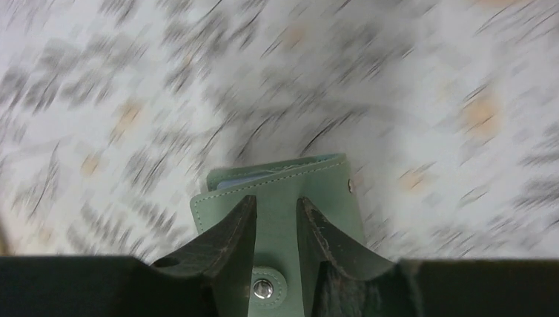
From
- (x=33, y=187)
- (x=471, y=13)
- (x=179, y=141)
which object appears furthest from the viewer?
(x=33, y=187)

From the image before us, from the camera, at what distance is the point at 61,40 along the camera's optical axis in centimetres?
17.8

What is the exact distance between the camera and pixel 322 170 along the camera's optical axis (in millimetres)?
153

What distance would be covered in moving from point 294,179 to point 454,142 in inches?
2.98

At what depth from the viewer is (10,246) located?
0.204m

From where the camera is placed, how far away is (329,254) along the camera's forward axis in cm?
8.0

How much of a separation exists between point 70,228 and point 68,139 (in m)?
0.055

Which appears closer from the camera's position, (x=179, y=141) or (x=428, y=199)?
(x=428, y=199)

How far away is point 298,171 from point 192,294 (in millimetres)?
111

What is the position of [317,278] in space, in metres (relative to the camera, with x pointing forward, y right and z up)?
(0.070, 0.008, -0.026)

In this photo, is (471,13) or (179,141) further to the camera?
(179,141)

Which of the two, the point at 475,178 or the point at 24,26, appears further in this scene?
the point at 24,26

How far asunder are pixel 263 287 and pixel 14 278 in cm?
13.5

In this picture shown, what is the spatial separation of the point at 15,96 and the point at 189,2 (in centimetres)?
12.2

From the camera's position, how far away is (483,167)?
146mm

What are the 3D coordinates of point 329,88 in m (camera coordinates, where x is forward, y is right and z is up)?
(0.155, 0.024, 0.033)

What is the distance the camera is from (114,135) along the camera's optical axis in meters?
0.180

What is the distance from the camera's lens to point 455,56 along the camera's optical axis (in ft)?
0.468

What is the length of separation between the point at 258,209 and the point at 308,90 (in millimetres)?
63

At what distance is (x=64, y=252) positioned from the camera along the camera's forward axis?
19.7 centimetres

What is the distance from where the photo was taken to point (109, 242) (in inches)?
7.46

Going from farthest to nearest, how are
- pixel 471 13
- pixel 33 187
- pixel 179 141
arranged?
pixel 33 187 → pixel 179 141 → pixel 471 13

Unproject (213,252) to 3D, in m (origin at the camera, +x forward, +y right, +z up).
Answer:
(0.082, -0.017, -0.024)
